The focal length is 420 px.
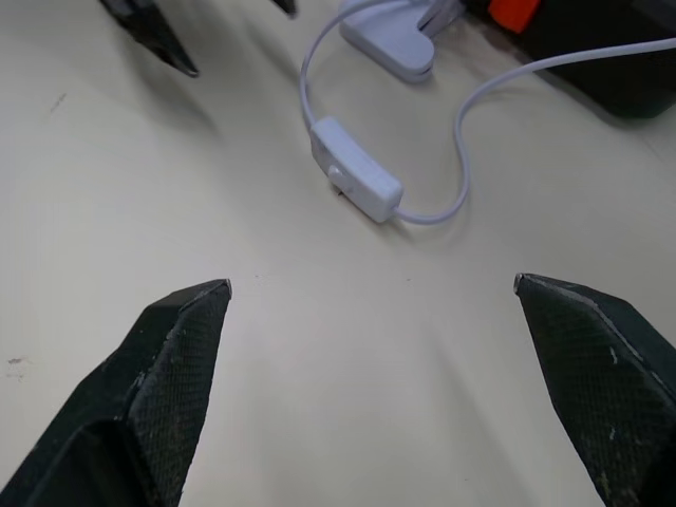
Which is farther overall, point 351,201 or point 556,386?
point 351,201

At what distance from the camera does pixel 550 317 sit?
0.086 metres

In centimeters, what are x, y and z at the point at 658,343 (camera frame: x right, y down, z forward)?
(5.2, 1.4, 6.5)

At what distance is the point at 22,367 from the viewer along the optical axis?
16.5cm

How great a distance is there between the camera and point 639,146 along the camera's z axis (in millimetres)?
295

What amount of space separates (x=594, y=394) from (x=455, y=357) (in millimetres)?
128

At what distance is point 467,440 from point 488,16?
0.302m

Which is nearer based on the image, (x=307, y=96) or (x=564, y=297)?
(x=564, y=297)

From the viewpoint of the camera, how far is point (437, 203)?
237mm

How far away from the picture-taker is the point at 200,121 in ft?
0.759

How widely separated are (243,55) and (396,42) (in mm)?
100

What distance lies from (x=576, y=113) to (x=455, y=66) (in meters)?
0.094

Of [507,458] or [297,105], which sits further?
[297,105]

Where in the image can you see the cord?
[462, 153]

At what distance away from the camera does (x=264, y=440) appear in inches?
5.65

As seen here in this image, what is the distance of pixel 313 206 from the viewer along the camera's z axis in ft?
0.729

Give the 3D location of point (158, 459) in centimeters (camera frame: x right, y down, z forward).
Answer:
(-2.7, 3.2, 6.3)

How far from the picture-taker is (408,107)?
0.886 feet
